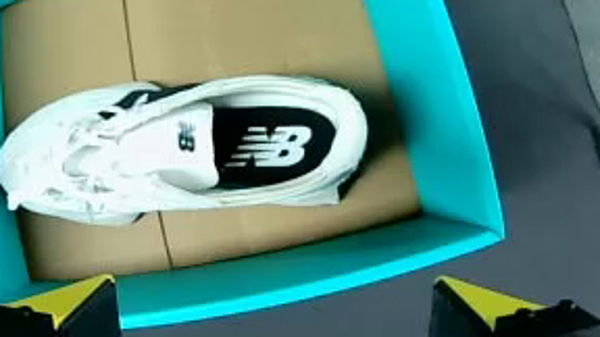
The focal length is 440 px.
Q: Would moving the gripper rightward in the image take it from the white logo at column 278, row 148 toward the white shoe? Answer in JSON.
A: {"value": "no"}
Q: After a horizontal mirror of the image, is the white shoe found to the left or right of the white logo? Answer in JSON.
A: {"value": "right"}
